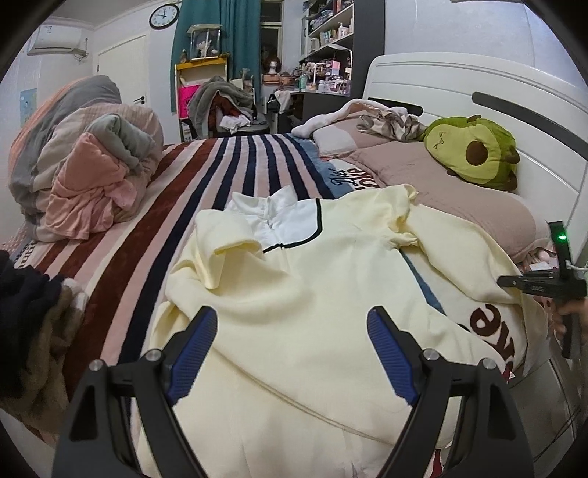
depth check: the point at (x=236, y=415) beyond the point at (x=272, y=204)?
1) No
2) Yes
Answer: 1)
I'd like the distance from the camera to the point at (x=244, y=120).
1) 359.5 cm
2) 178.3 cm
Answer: 2)
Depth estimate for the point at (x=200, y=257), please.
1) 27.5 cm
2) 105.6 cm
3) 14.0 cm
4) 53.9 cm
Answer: 1)
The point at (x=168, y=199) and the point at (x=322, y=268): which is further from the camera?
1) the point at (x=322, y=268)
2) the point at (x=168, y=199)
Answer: 2)
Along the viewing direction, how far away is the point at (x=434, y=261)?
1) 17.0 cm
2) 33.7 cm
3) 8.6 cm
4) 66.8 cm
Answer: 2)
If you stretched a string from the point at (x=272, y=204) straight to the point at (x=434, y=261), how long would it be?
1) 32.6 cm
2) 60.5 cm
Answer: 1)
